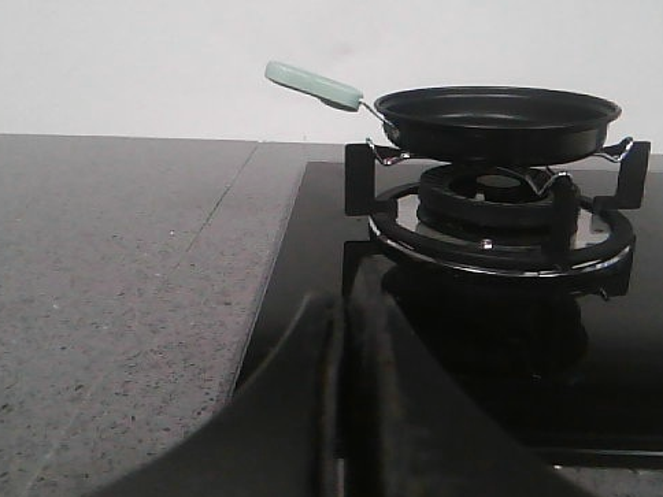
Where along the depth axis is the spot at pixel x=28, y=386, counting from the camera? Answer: 30.0 centimeters
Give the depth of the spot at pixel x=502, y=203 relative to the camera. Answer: 42.1 centimeters
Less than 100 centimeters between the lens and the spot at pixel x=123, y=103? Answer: Yes
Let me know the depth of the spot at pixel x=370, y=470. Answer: 8.4 centimeters
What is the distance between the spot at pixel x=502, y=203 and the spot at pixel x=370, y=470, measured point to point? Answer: 35.6 centimeters
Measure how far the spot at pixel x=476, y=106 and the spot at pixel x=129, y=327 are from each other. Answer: 30.5 centimeters
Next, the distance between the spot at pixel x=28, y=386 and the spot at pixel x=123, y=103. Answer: 48.5 centimeters
